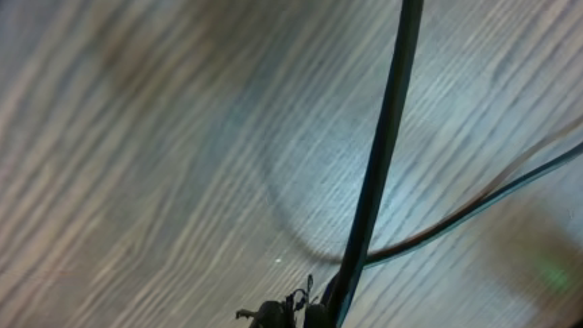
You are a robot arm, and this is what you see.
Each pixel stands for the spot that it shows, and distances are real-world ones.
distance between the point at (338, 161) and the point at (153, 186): 9 cm
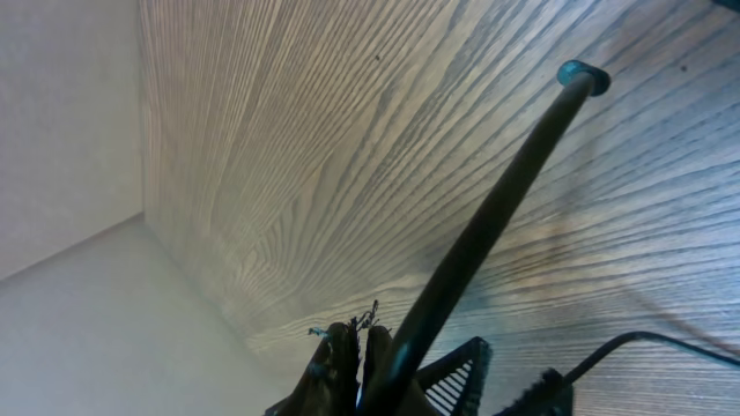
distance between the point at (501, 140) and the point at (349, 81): 11 cm
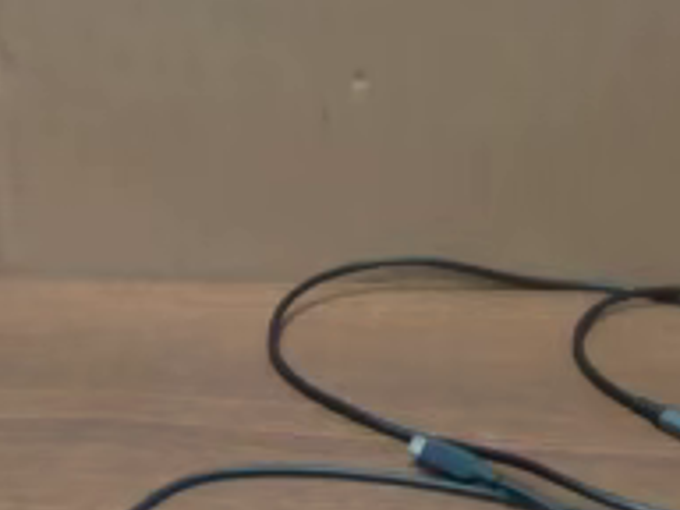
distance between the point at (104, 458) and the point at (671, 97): 34 cm
